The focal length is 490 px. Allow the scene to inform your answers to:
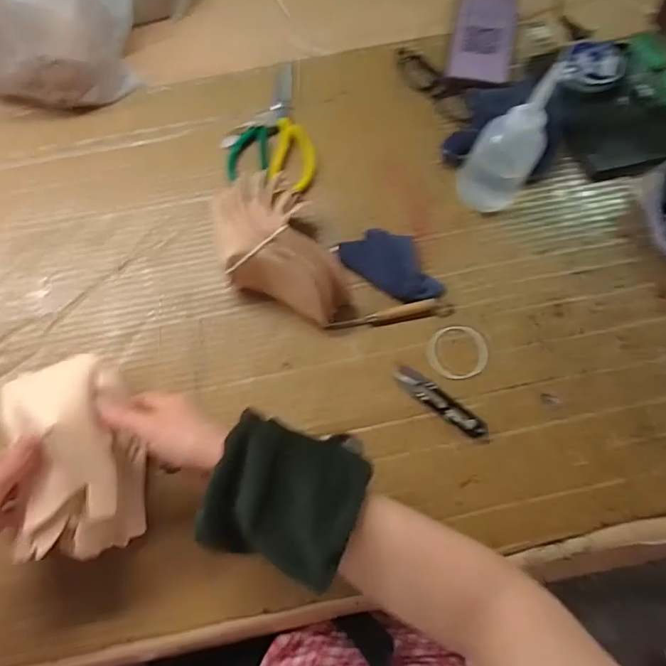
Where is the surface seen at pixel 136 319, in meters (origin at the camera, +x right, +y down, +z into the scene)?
(-0.212, -0.015, 0.504)

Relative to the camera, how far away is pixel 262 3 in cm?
70.0

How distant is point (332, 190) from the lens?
564 millimetres

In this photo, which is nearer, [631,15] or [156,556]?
[156,556]

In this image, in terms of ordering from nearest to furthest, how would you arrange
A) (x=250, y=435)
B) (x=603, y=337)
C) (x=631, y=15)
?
(x=250, y=435) → (x=603, y=337) → (x=631, y=15)

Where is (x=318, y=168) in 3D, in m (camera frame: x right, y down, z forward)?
(-0.021, -0.194, 0.569)

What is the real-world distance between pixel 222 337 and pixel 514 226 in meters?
0.347

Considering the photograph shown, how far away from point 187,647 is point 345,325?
0.321m

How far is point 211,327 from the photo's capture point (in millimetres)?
506

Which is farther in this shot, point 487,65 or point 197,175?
point 487,65

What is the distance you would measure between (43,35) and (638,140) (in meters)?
0.679

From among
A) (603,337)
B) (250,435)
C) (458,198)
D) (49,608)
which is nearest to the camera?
(250,435)

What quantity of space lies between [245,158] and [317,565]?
1.453 feet

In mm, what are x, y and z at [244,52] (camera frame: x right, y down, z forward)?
(-133, -412, 691)

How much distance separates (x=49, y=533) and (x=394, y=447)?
0.308 m

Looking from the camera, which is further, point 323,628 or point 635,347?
point 635,347

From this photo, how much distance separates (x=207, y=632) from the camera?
1.385 ft

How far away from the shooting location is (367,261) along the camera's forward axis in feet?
1.752

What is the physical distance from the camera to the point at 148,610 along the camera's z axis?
42.2 centimetres

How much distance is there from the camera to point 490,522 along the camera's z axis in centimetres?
47.5

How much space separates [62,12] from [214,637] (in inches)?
25.19

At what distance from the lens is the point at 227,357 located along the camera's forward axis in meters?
0.498

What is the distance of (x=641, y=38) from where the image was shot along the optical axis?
1.984 feet
